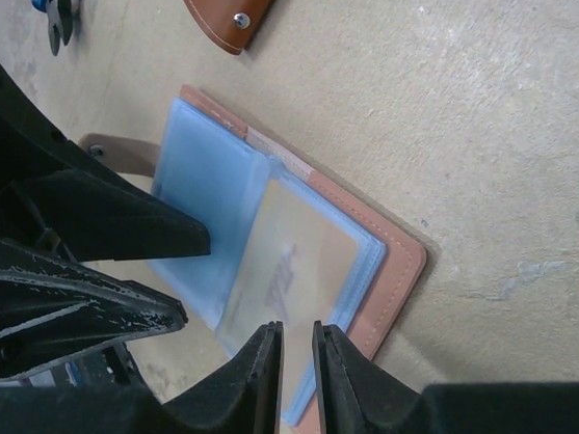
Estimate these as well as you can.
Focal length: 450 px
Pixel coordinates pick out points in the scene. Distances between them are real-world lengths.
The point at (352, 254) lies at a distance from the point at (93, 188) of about 121 mm.
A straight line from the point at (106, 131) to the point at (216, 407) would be 295 mm long.
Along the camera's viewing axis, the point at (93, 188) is 204 mm out.
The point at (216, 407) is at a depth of 74 mm.
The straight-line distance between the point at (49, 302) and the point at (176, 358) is 118 mm.
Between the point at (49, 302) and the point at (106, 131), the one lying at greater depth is the point at (106, 131).
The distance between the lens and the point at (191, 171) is 225 mm.
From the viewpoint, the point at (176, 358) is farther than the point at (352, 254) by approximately 114 mm.
